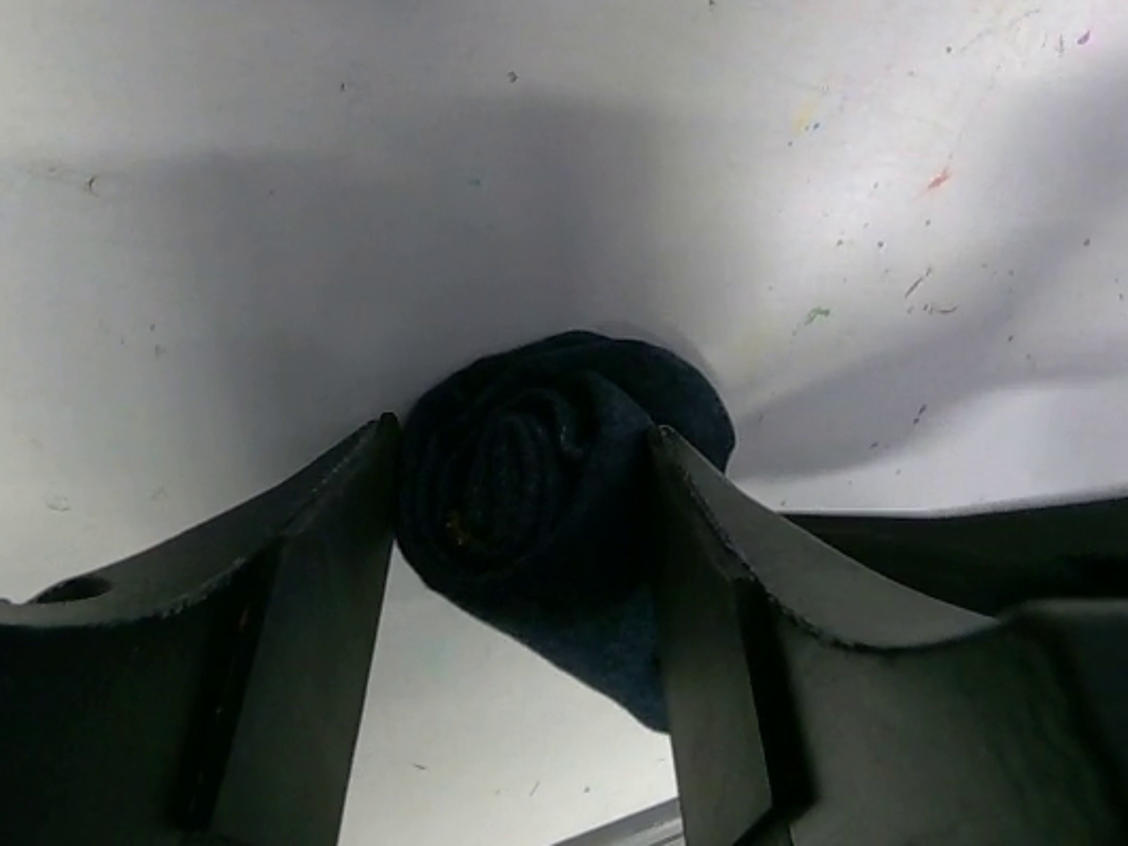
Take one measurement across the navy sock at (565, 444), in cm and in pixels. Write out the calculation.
Physical size ≈ 5.7 cm
Opposite edges: (519, 640), (593, 332)
Size in the image = √((593 - 519)² + (640 - 332)²) = 317 px
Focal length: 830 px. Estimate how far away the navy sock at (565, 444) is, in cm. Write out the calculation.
Depth = focal length · physical size / size in the image = 830 · 5.7 / 317 = 14.9 cm
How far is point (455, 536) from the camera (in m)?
0.143
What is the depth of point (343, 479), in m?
0.113
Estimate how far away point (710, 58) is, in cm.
13.7
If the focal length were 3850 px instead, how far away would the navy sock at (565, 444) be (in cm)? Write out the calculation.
Depth = focal length · physical size / size in the image = 3850 · 5.7 / 317 = 69.2 cm
